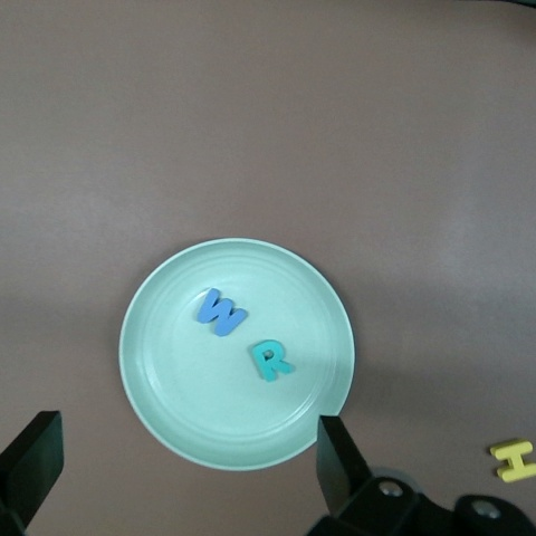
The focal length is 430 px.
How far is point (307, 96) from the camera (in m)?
0.385
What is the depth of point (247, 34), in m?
0.388
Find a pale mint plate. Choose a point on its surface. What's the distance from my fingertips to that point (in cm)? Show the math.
Where the fingertips would meet: pixel (190, 436), depth ≈ 16.4 cm
Pale mint plate: pixel (198, 391), depth ≈ 39.2 cm
Ahead = object depth − fingertip depth = 39.2 − 16.4 = 22.8 cm
Right of the fingertips ≈ -0.8 cm
Down from the fingertips ≈ 4.5 cm
Distance = √(ahead² + right² + down²) = √(22.8² + (-0.8)² + 4.5²) = 23.3 cm
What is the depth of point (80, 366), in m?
0.407
